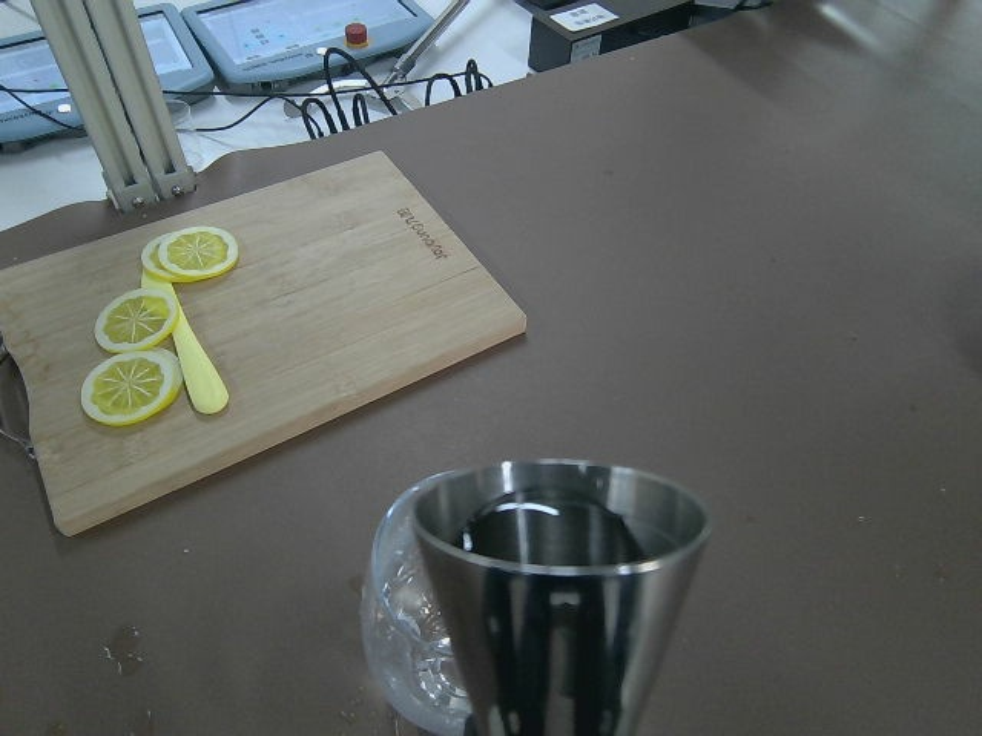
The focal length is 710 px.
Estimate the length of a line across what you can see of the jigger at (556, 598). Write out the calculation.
Physical size ≈ 7.2 cm
Endpoints: (438, 598), (683, 598)
Apparent size = 683 - 438 = 245 px
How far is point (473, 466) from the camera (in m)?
0.465
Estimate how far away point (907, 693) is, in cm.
38.6
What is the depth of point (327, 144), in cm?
67.8
